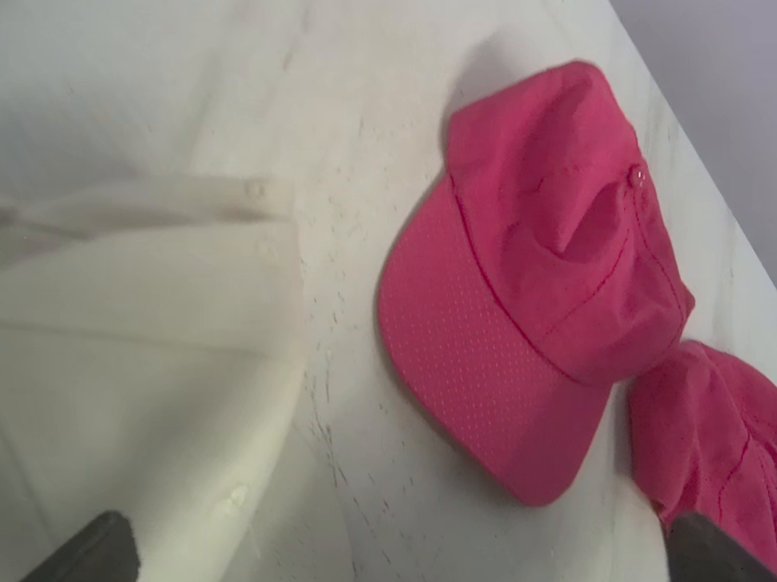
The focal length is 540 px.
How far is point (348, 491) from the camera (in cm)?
25.4
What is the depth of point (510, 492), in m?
0.291
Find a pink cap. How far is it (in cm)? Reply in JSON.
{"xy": [533, 300], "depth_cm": 30.3}
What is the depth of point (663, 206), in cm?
49.0
